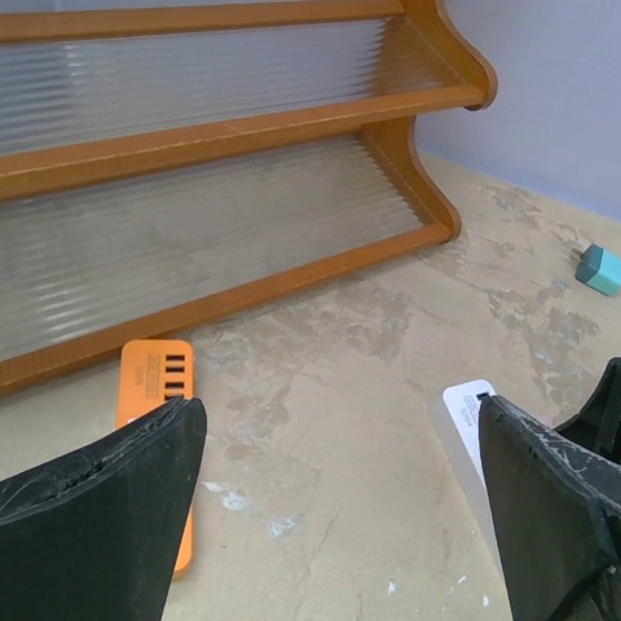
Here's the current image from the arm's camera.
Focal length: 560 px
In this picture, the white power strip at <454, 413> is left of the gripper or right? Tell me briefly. Should be right.
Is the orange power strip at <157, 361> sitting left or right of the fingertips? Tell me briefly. Easy: left.
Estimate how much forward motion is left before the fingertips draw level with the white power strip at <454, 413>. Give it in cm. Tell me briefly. Approx. 15.8cm.
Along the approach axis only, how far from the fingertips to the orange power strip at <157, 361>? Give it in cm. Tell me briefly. About 15.9cm along the axis.
